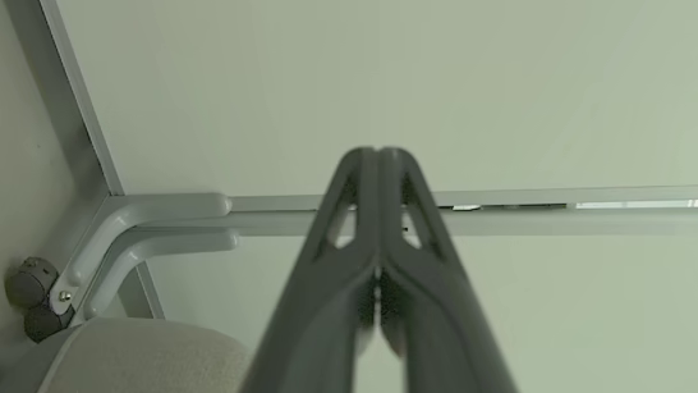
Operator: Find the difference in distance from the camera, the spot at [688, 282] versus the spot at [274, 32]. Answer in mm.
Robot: 219 mm
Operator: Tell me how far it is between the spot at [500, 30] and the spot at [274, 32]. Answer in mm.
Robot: 273 mm
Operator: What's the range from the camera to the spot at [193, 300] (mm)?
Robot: 1067 mm
